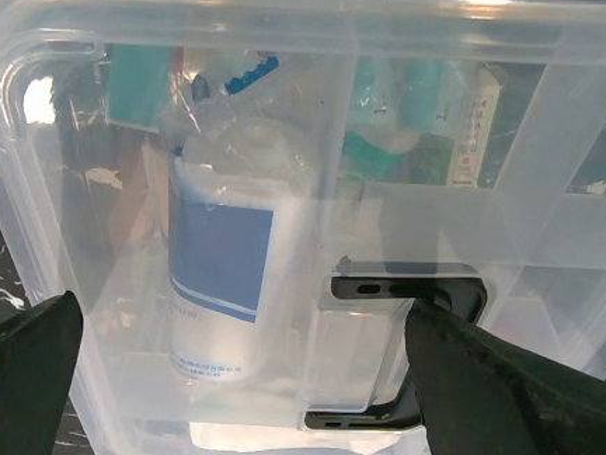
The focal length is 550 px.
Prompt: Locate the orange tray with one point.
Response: no orange tray in view

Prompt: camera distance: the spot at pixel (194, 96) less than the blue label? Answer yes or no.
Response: yes

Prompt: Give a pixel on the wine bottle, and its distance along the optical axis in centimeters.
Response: no wine bottle in this image

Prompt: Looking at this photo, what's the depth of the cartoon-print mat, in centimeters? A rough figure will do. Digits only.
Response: no cartoon-print mat in this image

